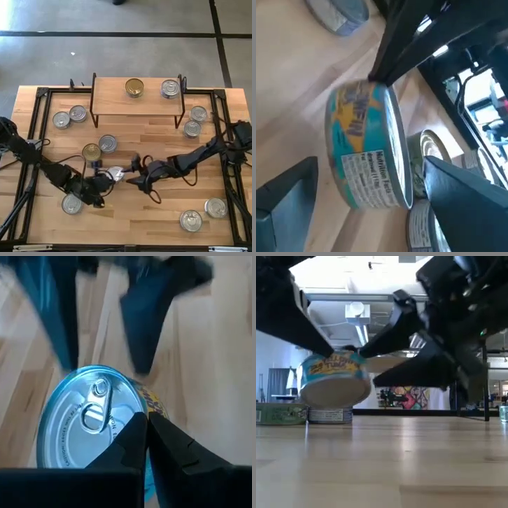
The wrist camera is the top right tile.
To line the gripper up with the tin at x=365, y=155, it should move 4 millimetres to the left and 5 millimetres up.
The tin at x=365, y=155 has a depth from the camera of 109 millimetres.
